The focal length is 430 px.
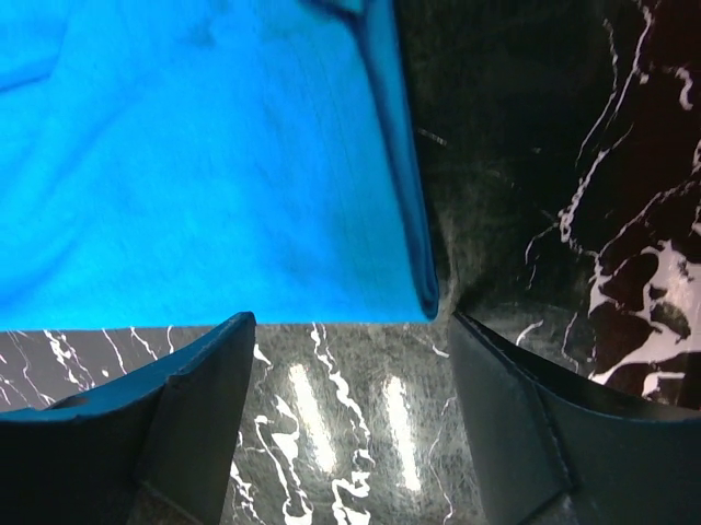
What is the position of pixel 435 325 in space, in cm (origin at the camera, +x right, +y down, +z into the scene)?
(3.0, 2.2, 15.8)

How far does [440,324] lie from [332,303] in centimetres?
4.1

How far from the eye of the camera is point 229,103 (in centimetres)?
13.9

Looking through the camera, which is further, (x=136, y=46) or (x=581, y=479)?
(x=136, y=46)

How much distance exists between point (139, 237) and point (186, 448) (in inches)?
4.75

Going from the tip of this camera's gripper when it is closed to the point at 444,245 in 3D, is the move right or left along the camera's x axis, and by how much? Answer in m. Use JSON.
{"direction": "right", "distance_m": 0.031}

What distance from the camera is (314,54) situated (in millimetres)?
121

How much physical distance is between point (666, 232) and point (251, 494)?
10.37 inches

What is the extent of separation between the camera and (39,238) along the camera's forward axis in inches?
8.10

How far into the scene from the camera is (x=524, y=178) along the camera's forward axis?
123 mm

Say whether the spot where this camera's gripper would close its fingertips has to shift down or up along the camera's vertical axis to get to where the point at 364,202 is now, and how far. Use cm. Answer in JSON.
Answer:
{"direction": "up", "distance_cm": 4.0}

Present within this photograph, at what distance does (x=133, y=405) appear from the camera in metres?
0.072

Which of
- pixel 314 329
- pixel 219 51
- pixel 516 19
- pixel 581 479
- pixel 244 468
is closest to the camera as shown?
pixel 581 479

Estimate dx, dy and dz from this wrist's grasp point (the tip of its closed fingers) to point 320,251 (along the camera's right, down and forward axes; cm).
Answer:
(-1.0, -2.5, 0.4)

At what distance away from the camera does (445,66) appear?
116 mm

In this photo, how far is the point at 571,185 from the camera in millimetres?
120

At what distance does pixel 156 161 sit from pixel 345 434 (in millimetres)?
147

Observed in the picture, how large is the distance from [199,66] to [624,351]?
0.165 metres

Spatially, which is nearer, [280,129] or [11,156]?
[280,129]

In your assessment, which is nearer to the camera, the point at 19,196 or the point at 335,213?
the point at 335,213

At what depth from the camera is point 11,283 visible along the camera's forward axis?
23.3 cm

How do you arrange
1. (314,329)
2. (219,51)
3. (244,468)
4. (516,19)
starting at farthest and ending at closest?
(244,468) → (314,329) → (219,51) → (516,19)

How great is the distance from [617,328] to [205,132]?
5.93 inches

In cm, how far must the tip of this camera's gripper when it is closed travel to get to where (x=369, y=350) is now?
3.1

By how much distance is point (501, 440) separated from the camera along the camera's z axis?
9.6 cm

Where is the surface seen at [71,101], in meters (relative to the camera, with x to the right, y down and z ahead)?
(-0.106, -0.062, 0.158)

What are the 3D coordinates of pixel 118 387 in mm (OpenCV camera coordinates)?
(-46, 24, 84)
